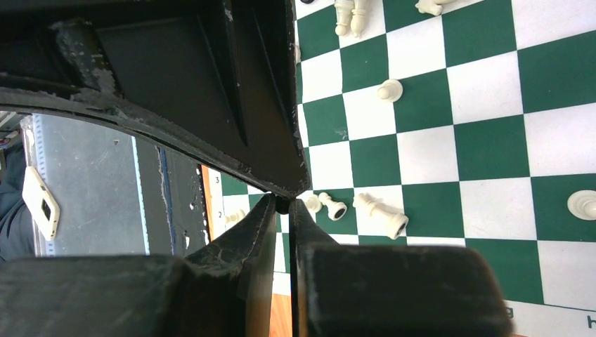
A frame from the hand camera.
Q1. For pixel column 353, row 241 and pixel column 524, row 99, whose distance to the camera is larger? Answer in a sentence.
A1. Pixel column 353, row 241 is more distant.

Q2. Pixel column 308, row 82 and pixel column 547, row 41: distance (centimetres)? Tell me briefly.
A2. Close to 15.6 cm.

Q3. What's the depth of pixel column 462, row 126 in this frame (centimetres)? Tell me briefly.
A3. Close to 19.2 cm.

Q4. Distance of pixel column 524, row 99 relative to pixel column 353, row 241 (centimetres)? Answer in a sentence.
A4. They're about 14.6 cm apart.

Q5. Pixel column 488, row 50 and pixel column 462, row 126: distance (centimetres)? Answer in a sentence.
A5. My estimate is 4.7 cm.

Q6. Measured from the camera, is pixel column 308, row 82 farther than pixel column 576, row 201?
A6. yes

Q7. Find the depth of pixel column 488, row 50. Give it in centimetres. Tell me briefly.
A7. Looks like 18.3 cm.

